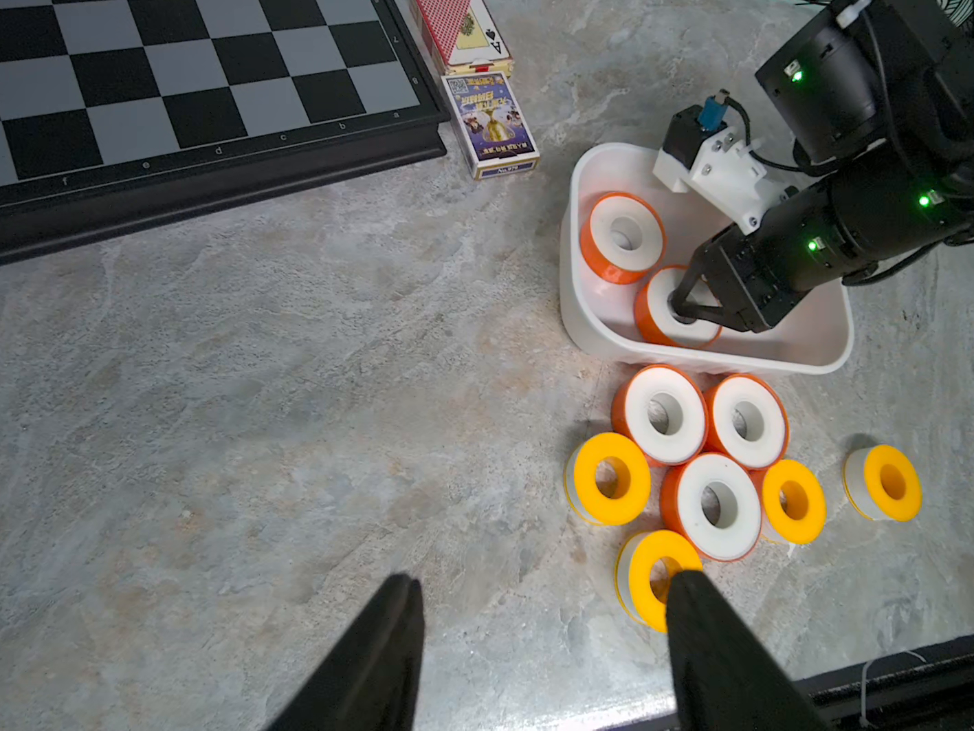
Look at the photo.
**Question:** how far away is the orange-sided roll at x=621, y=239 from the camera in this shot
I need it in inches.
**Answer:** 15.7 inches

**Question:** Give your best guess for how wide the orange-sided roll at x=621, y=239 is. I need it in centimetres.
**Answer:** 6.9 centimetres

